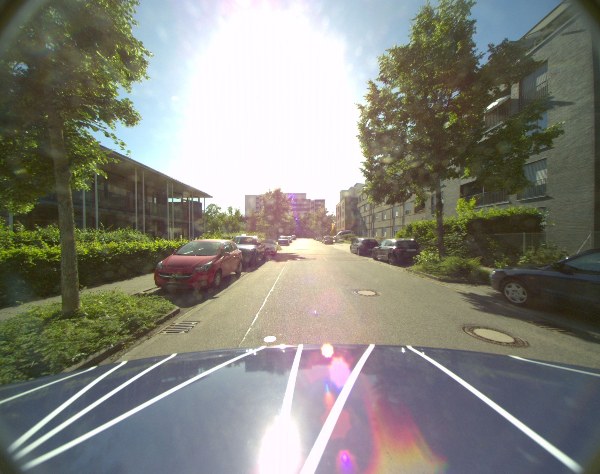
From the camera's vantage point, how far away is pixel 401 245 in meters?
11.3

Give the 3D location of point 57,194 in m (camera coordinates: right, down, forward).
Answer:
(-4.17, -0.76, 3.60)

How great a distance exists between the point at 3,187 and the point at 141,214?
16.7 metres

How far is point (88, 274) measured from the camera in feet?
21.2

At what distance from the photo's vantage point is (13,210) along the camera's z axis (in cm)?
344

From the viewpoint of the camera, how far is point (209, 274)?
5.99 meters

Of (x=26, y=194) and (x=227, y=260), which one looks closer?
(x=26, y=194)

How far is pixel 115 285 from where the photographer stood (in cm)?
709

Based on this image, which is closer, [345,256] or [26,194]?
[26,194]

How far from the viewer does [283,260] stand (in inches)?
595

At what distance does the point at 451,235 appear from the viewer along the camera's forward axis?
1185cm

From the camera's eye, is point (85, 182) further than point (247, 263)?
No

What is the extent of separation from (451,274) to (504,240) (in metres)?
6.00

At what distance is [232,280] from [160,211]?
1610cm

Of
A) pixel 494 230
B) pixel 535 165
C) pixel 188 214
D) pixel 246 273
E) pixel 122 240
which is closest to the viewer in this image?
pixel 246 273

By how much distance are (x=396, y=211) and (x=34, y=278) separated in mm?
36407

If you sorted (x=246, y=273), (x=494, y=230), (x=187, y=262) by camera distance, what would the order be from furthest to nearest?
(x=494, y=230)
(x=246, y=273)
(x=187, y=262)

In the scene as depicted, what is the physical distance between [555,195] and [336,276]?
14.1 meters

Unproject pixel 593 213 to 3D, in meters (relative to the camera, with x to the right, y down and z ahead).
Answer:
(14.61, -1.27, 10.51)

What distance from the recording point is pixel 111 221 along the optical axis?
2043 cm

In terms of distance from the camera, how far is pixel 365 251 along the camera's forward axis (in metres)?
17.0

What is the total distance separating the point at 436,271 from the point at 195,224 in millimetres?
26930

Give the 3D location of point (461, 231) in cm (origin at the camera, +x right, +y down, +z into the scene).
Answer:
(849, -43, 1115)
